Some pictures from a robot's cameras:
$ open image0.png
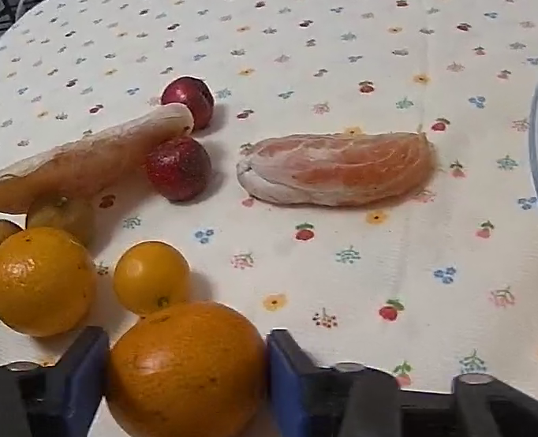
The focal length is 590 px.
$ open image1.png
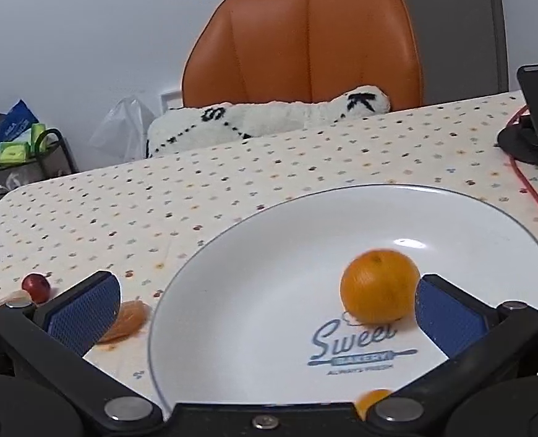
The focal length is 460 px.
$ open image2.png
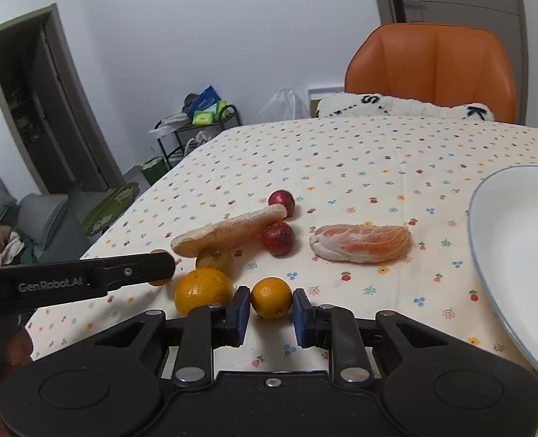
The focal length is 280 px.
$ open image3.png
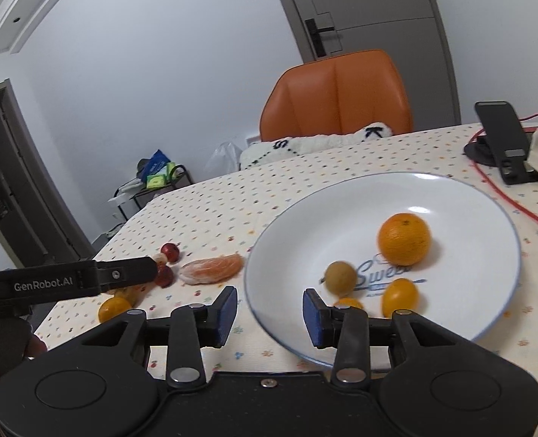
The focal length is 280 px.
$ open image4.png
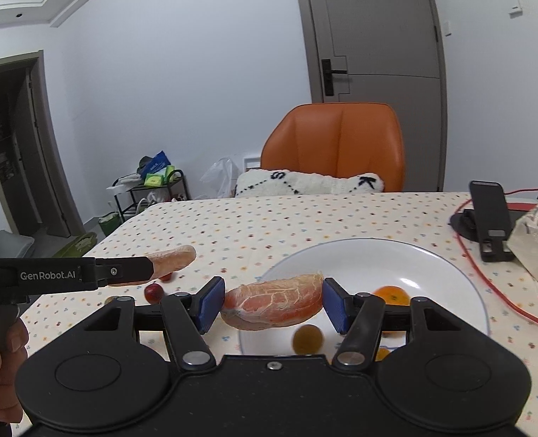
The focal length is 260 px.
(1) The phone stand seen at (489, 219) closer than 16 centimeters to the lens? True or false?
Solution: false
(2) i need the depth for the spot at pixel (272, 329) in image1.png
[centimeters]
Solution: 25.9
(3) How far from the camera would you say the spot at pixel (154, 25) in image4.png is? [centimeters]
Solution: 142.4
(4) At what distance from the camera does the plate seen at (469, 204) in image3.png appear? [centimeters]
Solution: 19.1
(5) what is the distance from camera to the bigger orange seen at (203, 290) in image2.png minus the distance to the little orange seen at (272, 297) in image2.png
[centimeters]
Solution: 2.2
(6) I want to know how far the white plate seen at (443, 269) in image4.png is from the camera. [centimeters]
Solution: 20.9
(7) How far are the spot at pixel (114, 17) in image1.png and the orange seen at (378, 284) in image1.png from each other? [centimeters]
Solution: 172.1
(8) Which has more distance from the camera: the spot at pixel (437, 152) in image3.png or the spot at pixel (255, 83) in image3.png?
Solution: spot at pixel (255, 83) in image3.png
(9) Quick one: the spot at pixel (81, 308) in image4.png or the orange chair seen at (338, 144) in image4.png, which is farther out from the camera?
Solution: orange chair seen at (338, 144) in image4.png
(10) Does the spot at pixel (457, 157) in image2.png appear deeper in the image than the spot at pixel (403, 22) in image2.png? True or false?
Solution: false
